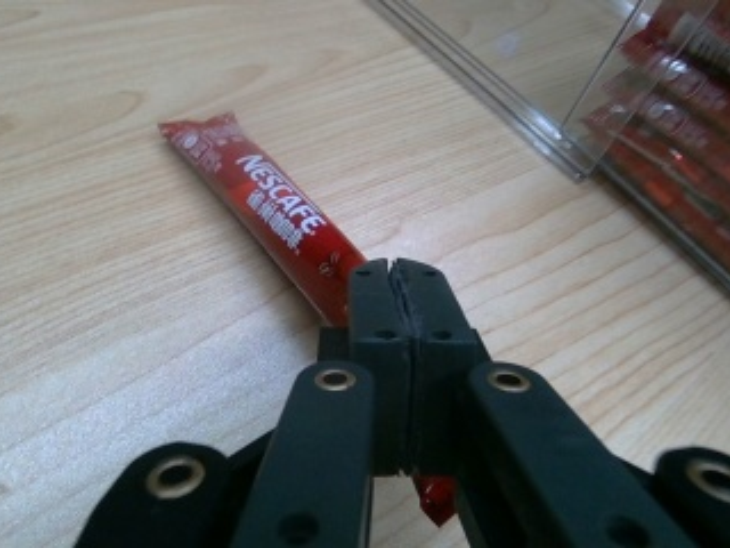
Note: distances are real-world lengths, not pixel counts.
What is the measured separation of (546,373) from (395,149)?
0.093 meters

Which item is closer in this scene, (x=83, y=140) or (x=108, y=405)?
(x=108, y=405)

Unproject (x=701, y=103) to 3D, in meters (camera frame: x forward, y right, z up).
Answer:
(0.156, 0.103, 0.052)

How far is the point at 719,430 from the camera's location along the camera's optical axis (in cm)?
14.1

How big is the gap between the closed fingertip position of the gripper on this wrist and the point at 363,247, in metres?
0.042

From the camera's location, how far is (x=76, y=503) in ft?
0.322

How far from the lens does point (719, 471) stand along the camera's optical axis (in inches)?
2.25

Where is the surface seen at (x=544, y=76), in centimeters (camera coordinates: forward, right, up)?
(22.3, 7.9, 8.8)

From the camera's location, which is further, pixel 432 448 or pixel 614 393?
pixel 614 393

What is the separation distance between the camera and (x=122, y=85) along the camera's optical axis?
0.566 ft

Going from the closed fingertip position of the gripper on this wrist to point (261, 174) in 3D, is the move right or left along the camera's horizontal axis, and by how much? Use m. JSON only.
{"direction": "left", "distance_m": 0.032}

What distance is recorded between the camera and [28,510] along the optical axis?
0.095m

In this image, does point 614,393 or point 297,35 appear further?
point 297,35

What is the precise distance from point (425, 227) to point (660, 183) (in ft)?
0.279

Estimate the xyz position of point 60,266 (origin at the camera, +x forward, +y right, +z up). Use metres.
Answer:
(0.127, -0.081, 0.002)

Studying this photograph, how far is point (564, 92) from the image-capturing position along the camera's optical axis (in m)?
0.218

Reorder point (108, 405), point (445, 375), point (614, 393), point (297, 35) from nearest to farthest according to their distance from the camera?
1. point (445, 375)
2. point (108, 405)
3. point (614, 393)
4. point (297, 35)

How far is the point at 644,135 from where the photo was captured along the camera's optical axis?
173 mm

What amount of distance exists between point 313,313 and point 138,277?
48mm

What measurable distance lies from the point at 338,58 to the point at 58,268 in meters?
0.140

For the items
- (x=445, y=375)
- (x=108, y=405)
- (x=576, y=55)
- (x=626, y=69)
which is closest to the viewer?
(x=445, y=375)

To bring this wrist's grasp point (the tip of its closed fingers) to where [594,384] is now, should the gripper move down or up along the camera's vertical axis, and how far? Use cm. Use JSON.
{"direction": "down", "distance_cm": 2.3}

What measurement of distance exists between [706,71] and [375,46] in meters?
0.126

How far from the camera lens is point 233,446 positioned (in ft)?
0.363

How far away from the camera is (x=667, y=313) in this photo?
16.2 cm

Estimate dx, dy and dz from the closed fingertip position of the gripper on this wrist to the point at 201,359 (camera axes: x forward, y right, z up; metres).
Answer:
(0.007, -0.045, -0.014)

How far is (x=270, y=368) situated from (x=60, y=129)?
4.23 inches
